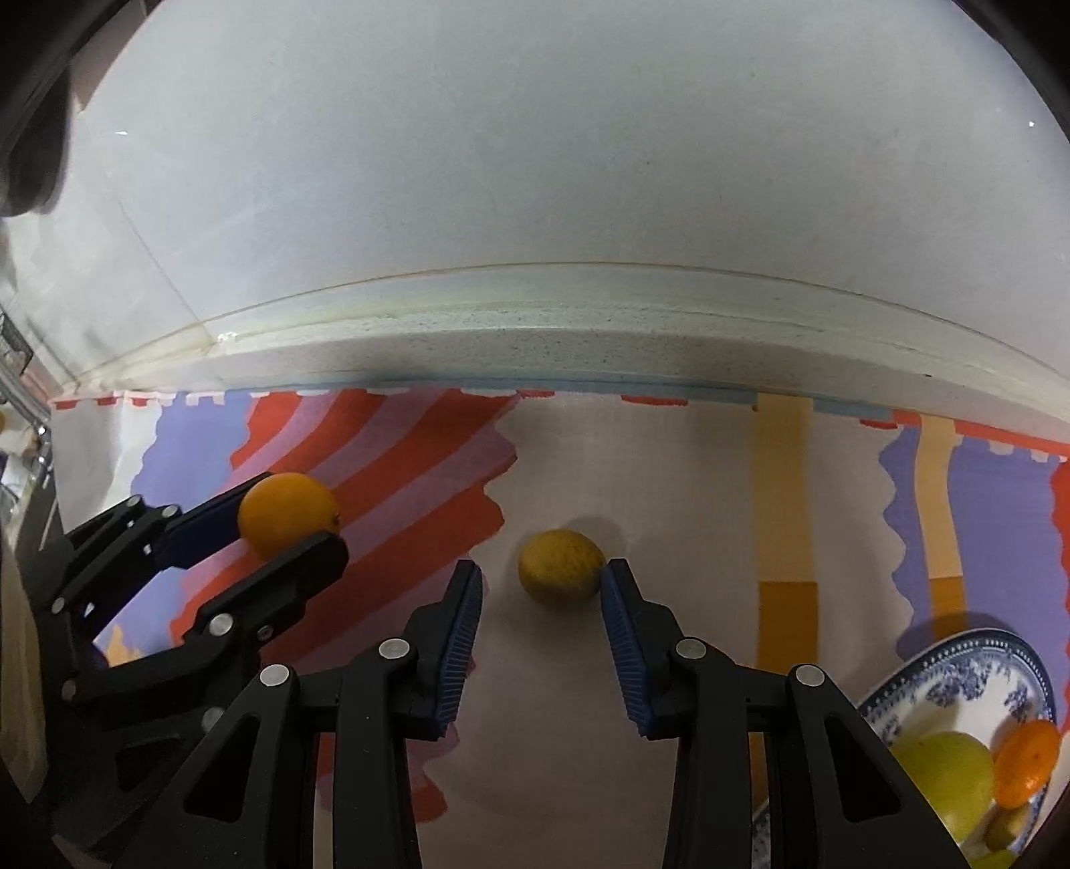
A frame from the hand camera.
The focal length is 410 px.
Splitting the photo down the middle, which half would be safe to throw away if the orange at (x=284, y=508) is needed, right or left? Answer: right
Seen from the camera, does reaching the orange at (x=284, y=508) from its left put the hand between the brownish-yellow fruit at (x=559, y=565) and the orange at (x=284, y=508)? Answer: no
